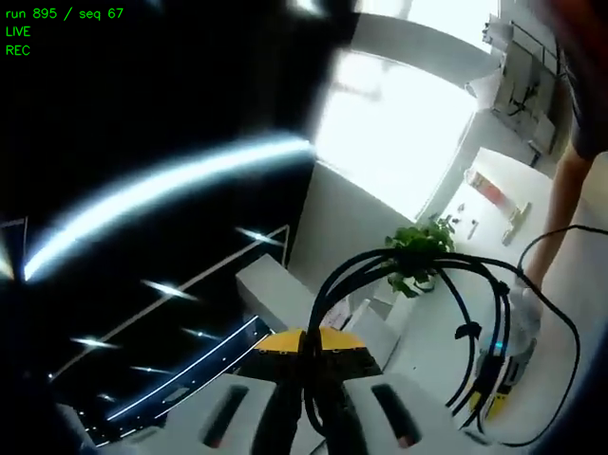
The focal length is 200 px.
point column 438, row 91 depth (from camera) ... 1.44 m
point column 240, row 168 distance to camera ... 2.32 m
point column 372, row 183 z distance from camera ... 2.52 m
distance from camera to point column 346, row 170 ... 2.70 m
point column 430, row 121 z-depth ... 1.67 m
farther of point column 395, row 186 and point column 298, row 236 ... point column 298, row 236
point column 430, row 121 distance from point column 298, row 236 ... 3.12 m
